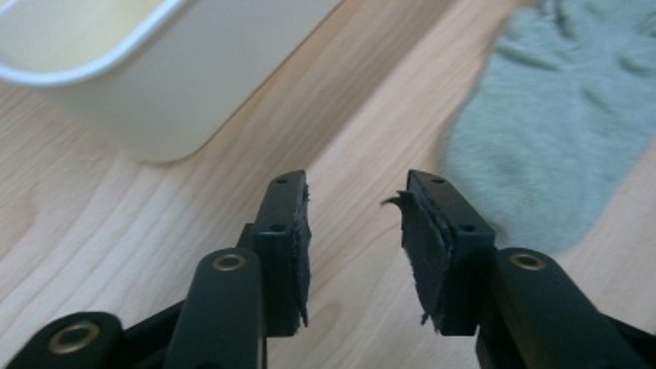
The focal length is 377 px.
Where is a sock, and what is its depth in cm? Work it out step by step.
Pixel: (572, 113)
Opposite edges: (487, 63), (643, 150)
Size in the image = √((643 - 487)² + (150 - 63)²) = 179 px
Real size ≈ 8.3 cm
Depth = focal length · real size / size in the image = 377 · 8.3 / 179 = 17.5 cm
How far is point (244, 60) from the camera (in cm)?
14.3
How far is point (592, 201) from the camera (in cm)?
16.8
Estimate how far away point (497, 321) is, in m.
0.074
